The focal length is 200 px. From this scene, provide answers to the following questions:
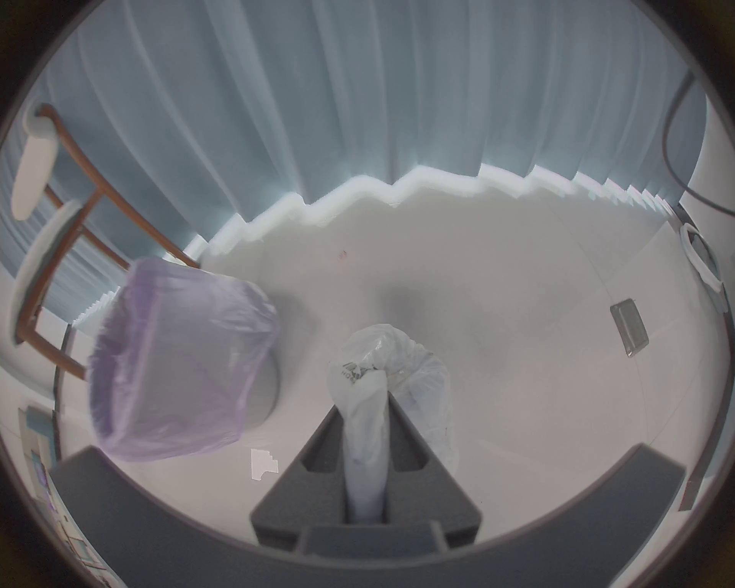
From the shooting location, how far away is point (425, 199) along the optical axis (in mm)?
484

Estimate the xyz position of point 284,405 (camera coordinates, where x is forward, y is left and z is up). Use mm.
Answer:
(292, 140, -187)

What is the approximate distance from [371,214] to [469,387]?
17.29 inches

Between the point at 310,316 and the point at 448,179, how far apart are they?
539 millimetres

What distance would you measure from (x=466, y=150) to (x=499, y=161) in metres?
0.124

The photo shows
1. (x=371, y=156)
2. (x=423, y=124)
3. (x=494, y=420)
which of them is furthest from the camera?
(x=371, y=156)

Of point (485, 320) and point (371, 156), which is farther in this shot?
point (371, 156)

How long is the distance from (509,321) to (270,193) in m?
0.659

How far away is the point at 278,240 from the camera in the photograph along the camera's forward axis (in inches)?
20.06

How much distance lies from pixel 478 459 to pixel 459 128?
650 mm

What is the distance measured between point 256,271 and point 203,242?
40.4cm

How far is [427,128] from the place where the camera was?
38.0 centimetres

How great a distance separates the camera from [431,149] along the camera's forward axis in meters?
0.433

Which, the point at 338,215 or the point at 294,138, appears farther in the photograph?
the point at 338,215

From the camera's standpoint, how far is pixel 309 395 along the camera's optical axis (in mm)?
296

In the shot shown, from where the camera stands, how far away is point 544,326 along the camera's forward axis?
0.896 feet

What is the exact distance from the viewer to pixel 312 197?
1.570 ft

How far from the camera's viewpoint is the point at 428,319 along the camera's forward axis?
0.324 metres

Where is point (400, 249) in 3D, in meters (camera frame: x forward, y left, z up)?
(0.410, -0.072, 0.097)

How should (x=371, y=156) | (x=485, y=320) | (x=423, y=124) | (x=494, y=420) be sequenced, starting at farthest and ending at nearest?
(x=371, y=156)
(x=423, y=124)
(x=485, y=320)
(x=494, y=420)

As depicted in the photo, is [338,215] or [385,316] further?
[338,215]

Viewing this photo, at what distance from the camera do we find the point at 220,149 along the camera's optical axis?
33.4 cm

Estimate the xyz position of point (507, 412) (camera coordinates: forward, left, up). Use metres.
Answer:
(0.227, -0.210, -0.175)
